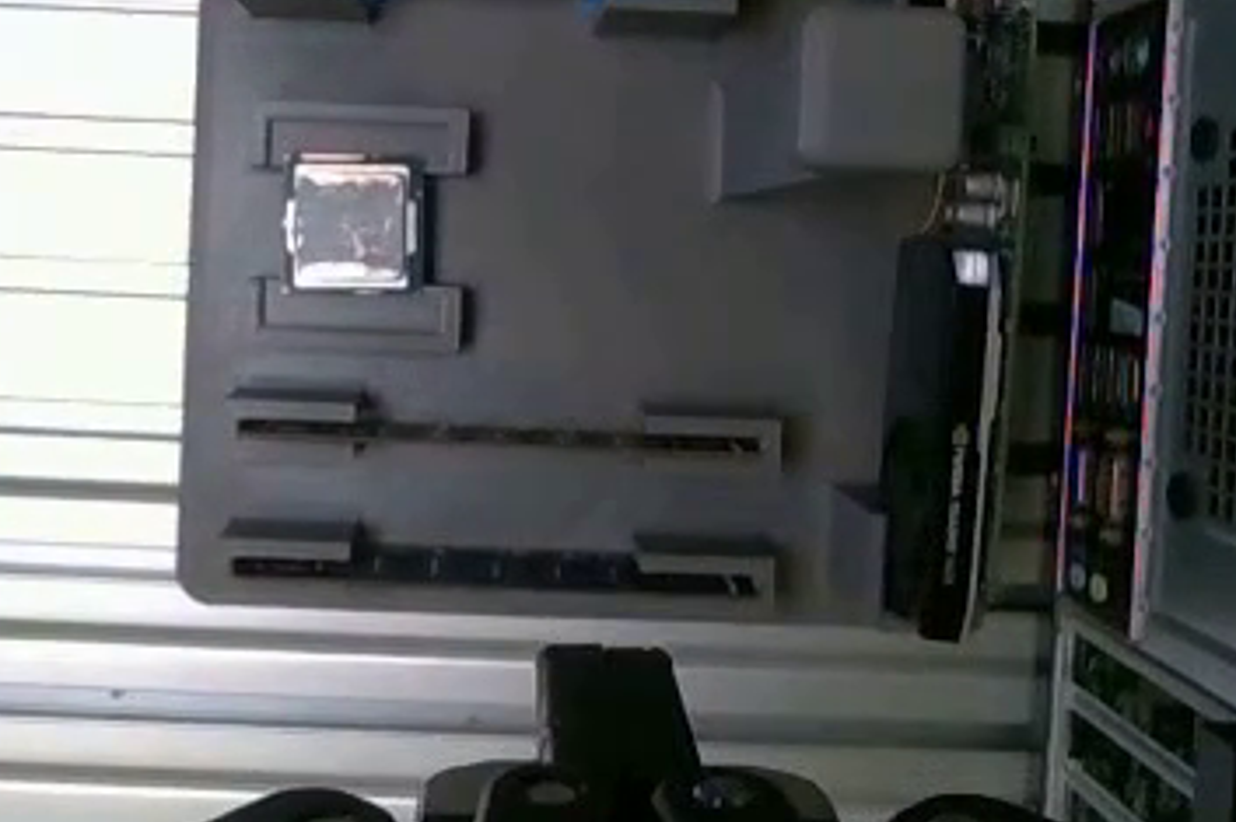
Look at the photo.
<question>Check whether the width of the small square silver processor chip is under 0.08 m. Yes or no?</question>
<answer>Yes.</answer>
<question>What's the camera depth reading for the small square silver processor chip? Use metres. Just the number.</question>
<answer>0.363</answer>
